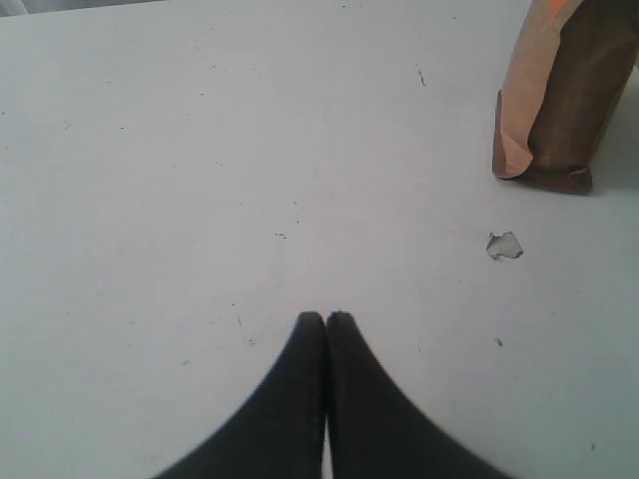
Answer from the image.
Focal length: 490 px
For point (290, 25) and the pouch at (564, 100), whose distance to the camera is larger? point (290, 25)
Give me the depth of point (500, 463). approximately 8.1 in
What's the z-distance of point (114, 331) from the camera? approximately 10.6 in
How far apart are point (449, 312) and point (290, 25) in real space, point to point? approximately 16.0 in
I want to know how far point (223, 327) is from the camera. approximately 10.5 in
